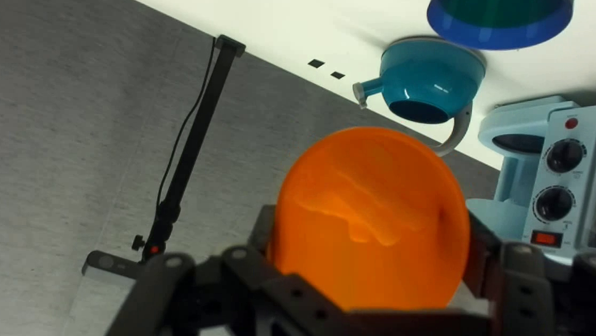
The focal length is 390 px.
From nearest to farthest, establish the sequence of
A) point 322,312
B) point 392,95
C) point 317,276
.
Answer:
1. point 322,312
2. point 317,276
3. point 392,95

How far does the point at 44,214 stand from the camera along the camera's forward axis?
0.94 metres

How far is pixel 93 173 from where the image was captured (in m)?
0.97

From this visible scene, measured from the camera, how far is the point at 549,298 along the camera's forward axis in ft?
0.30

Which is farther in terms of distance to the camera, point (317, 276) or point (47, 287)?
point (47, 287)

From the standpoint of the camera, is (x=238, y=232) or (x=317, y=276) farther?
(x=238, y=232)

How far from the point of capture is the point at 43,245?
0.94m

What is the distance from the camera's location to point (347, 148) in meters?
0.15

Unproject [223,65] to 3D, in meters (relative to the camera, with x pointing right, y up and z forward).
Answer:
(-0.127, 0.174, 0.662)

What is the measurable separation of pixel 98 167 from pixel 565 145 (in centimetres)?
96.6

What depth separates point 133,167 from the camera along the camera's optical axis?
100.4 cm

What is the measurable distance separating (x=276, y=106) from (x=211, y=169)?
255mm

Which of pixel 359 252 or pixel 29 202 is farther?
pixel 29 202

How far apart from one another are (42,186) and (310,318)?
106.3cm

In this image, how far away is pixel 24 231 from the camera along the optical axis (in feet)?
3.04

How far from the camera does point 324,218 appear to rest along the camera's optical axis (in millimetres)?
155

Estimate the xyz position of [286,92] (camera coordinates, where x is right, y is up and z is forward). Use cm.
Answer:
(-3.3, 21.7, 111.5)

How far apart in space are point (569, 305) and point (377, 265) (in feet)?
0.20

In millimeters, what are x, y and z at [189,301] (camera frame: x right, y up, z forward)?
(-29, -36, 103)

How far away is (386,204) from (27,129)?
40.75 inches

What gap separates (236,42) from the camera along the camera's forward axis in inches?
25.40

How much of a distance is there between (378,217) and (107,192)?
3.222 feet

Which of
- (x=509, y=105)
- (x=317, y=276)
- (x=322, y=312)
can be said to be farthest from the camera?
(x=509, y=105)
